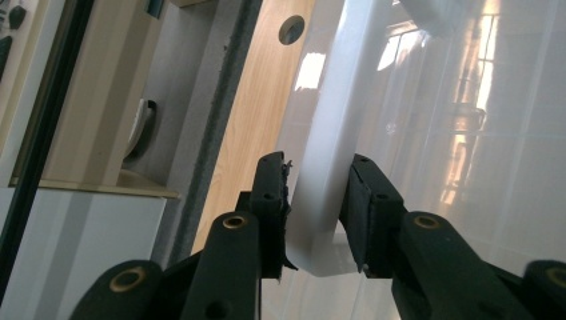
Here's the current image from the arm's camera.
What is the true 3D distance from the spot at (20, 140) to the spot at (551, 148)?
The distance is about 1.4 meters.

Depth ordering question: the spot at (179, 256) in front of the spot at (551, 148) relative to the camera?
no

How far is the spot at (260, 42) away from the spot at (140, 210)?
About 1.2 meters apart.

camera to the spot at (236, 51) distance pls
About 1.5 meters from the camera.

